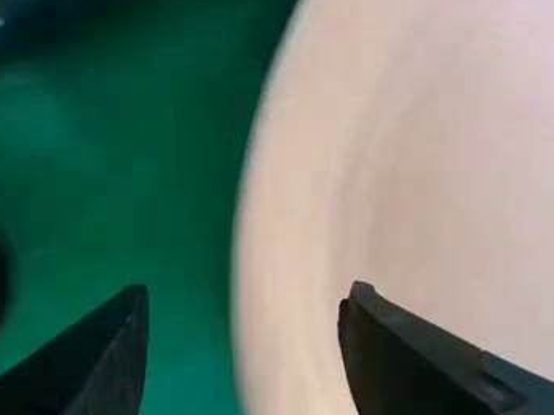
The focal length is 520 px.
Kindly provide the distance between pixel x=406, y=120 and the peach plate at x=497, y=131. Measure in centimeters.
2.7
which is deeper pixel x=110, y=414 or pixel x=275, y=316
pixel x=275, y=316
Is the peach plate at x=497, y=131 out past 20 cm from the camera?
no
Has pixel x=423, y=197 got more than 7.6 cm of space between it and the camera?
yes
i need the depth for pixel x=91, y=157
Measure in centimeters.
13.1
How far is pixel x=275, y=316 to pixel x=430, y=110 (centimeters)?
6.8
